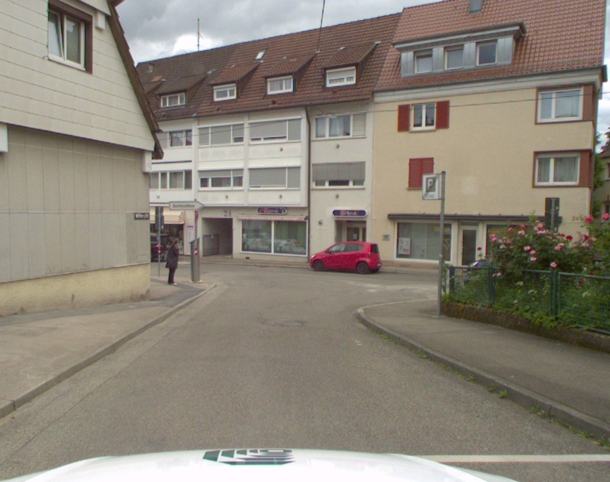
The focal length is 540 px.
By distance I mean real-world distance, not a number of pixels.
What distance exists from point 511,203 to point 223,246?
19075 mm

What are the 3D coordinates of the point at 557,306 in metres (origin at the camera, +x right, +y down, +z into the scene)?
(3.81, 1.01, 8.92)

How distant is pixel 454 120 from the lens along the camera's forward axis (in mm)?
28336

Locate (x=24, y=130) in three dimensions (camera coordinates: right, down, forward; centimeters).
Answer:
(-535, -208, 975)

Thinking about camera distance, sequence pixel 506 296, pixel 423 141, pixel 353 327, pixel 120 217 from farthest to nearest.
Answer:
pixel 423 141
pixel 120 217
pixel 353 327
pixel 506 296

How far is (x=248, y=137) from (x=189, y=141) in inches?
208

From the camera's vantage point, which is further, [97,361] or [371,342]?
[371,342]

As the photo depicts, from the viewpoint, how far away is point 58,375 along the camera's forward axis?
5.81 m

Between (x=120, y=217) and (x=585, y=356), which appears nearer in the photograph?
(x=585, y=356)

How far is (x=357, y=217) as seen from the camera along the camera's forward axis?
3081 centimetres

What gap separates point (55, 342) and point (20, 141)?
4.34 metres

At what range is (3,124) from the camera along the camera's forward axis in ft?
30.0

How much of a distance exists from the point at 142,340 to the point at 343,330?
392 cm

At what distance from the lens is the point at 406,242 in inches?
1181

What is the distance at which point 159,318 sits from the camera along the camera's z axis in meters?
11.0

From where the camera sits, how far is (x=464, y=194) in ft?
92.8

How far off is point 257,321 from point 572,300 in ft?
18.9

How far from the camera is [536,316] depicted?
30.1ft

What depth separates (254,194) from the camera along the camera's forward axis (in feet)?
110

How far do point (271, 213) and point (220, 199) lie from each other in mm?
3795

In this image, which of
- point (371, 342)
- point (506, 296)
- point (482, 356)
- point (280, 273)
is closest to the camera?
point (482, 356)

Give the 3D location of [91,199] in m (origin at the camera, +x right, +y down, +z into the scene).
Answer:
(-4.74, -0.89, 11.44)

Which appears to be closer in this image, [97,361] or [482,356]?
[97,361]
